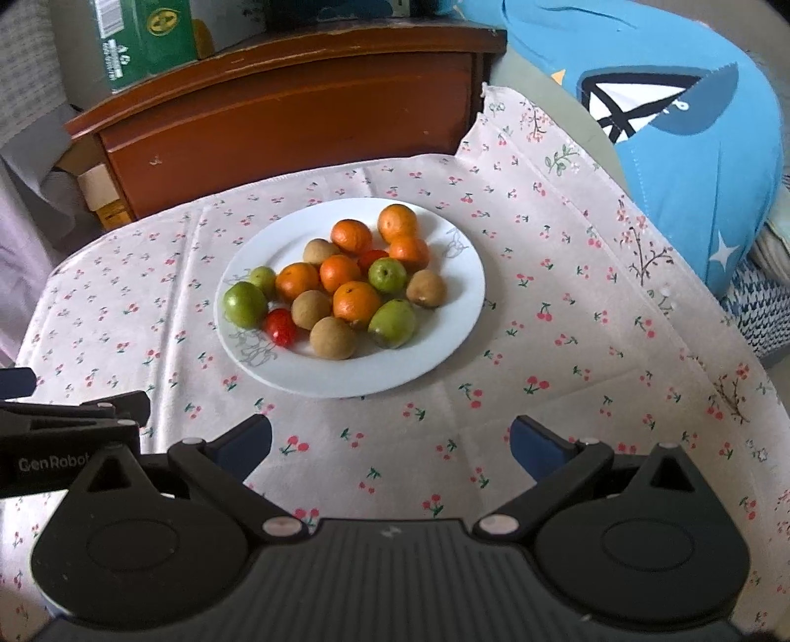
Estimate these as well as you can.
Query: How wide is the fruit seen at x=333, y=340, for grasping purposes?
Result: It's about 0.030m across.
Query: how far apart the white plate seen at x=374, y=369 and the fruit seen at x=333, y=340
Result: I get 0.031m.
Query: How far from the camera would you say the fruit seen at x=333, y=340 is?
Result: Roughly 0.225m.
